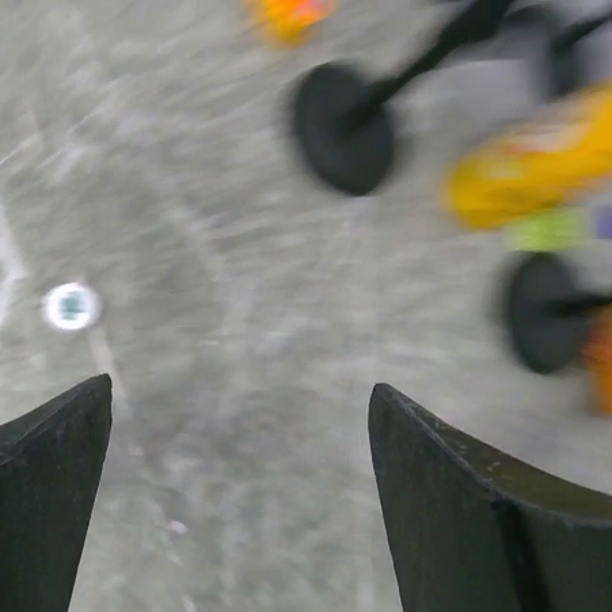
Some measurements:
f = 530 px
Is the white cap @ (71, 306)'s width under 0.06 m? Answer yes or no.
yes
